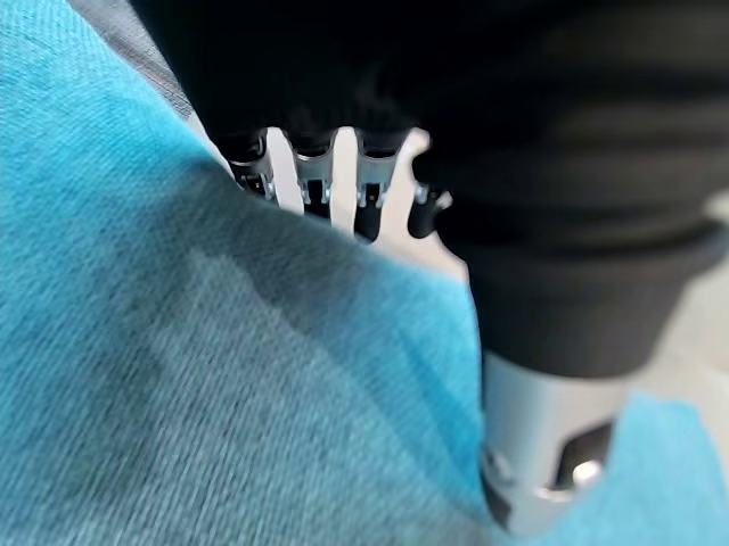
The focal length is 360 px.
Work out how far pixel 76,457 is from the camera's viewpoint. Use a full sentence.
The z-distance from the camera to pixel 76,457 is 0.086 m.
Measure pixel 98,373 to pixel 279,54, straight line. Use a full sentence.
As the crow flies, pixel 98,373 to pixel 279,54 is 0.089 m.
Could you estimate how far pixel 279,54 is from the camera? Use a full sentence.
From the lens, pixel 279,54 is about 0.066 m away.
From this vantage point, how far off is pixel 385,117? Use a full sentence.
The image puts pixel 385,117 at a depth of 0.074 m.
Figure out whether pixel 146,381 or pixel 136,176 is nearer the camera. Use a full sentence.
Weighing pixel 136,176 against pixel 146,381 for camera distance, the nearer is pixel 146,381.
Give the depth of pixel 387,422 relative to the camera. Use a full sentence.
The distance from the camera to pixel 387,422 is 0.107 m.
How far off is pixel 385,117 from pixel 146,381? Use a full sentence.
The direct distance between pixel 146,381 and pixel 385,117 works out to 0.086 m.
